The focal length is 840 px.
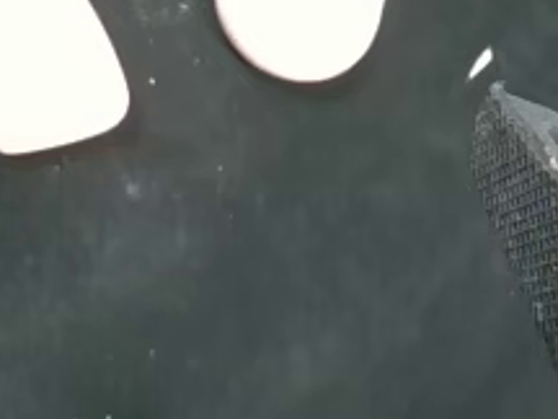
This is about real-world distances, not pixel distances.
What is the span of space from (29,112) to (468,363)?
195 millimetres

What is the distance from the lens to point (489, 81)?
1.307 feet

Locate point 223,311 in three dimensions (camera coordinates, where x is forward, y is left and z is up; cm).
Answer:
(30.7, 2.1, -3.7)

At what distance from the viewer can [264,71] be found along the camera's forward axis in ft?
1.135

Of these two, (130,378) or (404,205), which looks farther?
(404,205)

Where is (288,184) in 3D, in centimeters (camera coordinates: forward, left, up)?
(33.5, -0.2, 1.0)

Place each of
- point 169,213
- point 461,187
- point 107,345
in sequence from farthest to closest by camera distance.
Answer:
point 461,187, point 169,213, point 107,345

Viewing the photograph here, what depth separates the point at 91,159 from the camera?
30.1 cm

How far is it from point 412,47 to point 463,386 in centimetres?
14.5

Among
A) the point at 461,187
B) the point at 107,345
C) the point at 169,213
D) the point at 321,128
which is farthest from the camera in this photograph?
the point at 461,187

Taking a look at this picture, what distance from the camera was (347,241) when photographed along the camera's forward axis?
13.37 inches

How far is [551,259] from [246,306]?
206mm

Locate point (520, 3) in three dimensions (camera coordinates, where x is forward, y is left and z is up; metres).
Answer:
(0.422, -0.111, 0.098)

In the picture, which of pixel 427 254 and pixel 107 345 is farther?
pixel 427 254

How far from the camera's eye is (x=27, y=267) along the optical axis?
0.278 metres

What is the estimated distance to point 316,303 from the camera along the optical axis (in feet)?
1.067

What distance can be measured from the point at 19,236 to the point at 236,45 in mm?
122

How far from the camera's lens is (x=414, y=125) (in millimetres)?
372

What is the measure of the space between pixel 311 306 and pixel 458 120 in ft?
0.379

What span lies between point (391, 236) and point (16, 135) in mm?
157

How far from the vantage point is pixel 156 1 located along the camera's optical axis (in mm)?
333

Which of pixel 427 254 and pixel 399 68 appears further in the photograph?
pixel 399 68

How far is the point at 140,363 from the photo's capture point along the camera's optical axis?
0.944 feet
